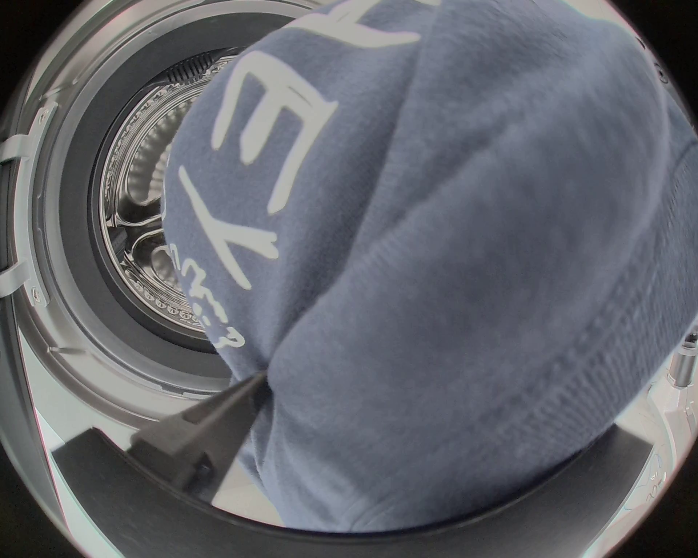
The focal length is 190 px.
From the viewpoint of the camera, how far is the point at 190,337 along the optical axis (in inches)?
6.13

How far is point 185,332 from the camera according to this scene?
0.155 m

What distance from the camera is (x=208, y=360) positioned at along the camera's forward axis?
0.520 ft
